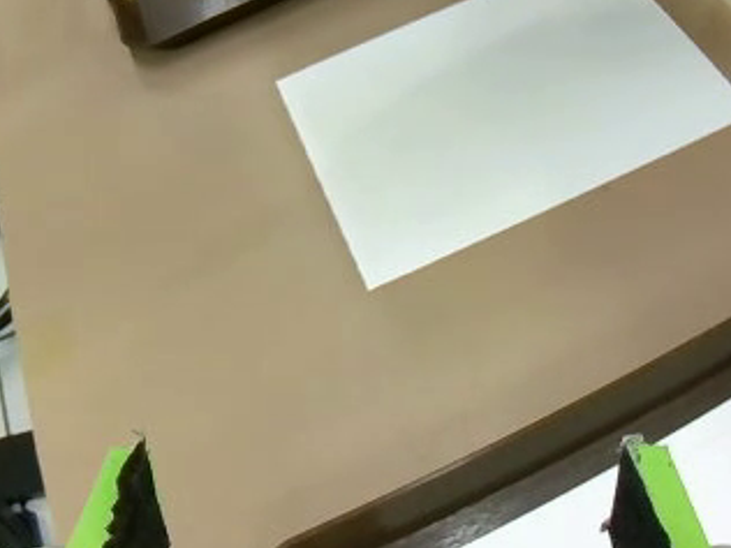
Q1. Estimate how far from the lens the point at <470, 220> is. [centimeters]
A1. 54.4 cm.

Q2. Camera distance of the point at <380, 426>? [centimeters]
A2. 48.9 cm.

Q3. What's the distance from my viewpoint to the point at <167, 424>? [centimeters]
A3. 52.0 cm.

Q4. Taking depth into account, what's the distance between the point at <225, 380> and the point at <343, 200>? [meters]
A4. 0.148 m.

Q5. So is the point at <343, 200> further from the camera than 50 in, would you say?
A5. No.

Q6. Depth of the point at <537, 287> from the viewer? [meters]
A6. 0.509 m.

